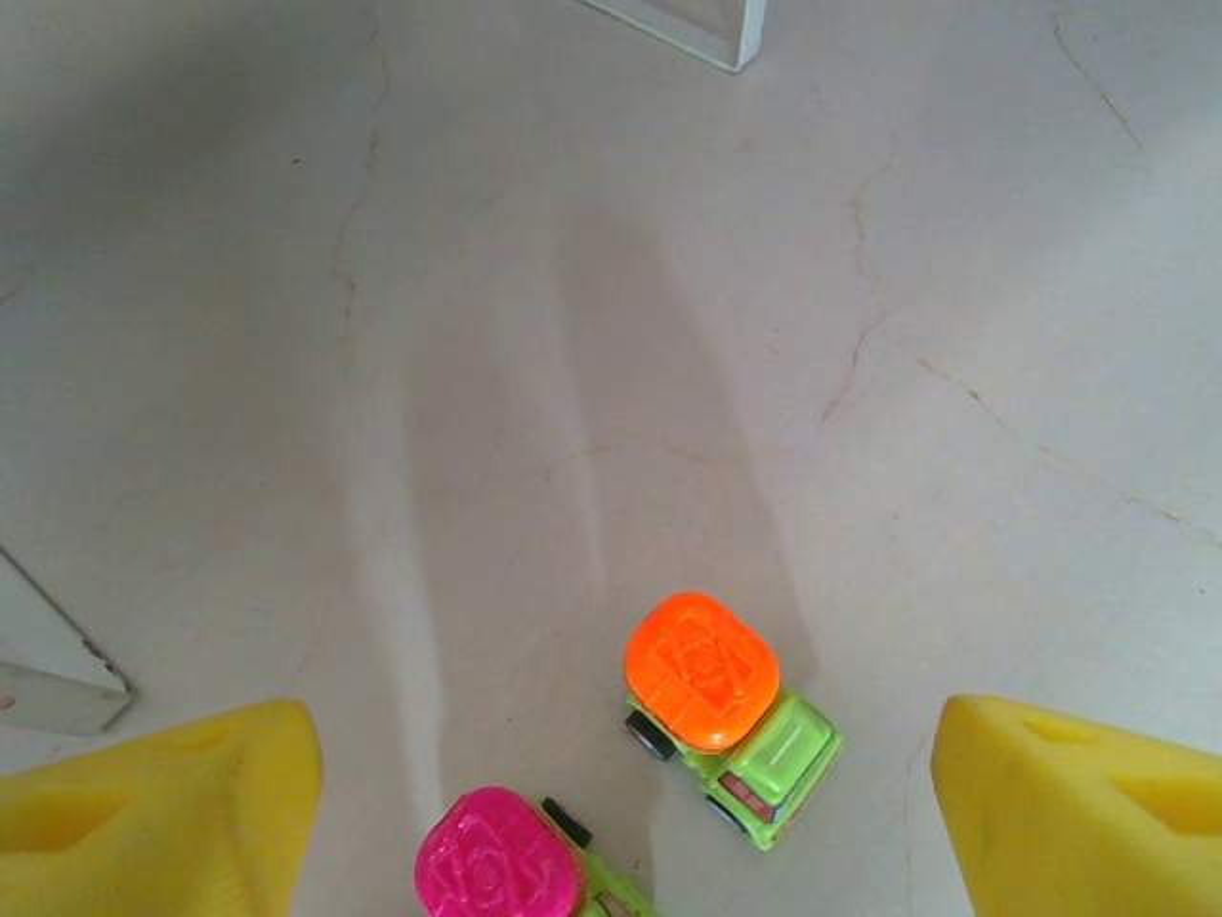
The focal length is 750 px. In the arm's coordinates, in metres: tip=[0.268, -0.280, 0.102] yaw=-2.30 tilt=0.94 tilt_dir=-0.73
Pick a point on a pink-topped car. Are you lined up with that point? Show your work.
Pink-topped car: at (503, 858)
Spot straight below the gripper: (628, 792)
Gap right in the picture ~ -0.023 m
Gap up in the picture ~ -0.012 m
Picture right, in the arm's axes = (cos(yaw), sin(yaw)) = (cos(-2.30), sin(-2.30)) = (-0.666, -0.746)
Picture up, in the arm's axes = (-sin(yaw), cos(yaw)) = (0.746, -0.666)
Move = gap right * picture right + gap up * picture up = -0.023 * (-0.666, -0.746) + (-0.012) * (0.746, -0.666) = (0.006, 0.025) m
Target = tip + move = (0.268, -0.280) + (0.006, 0.025) = (0.274, -0.255) m
Length of the move = sqrt(0.006**2 + 0.025**2) = 0.026 m
Lined up (within 0.02 m)? 0.026 >= 0.02, so no
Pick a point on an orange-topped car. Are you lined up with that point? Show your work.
Orange-topped car: at (711, 702)
Spot straight below the gripper: (628, 792)
Gap right in the picture ~ 0.016 m
Gap up in the picture ~ 0.013 m
Picture right, in the arm's axes = (cos(yaw), sin(yaw)) = (cos(-2.30), sin(-2.30)) = (-0.666, -0.746)
Picture up, in the arm's axes = (-sin(yaw), cos(yaw)) = (0.746, -0.666)
Move = gap right * picture right + gap up * picture up = 0.016 * (-0.666, -0.746) + 0.013 * (0.746, -0.666) = (-0.001, -0.021) m
Target = tip + move = (0.268, -0.280) + (-0.001, -0.021) = (0.267, -0.301) m
Length of the move = sqrt((-0.001)**2 + (-0.021)**2) = 0.021 m
Lined up (within 0.02 m)? 0.021 >= 0.02, so no
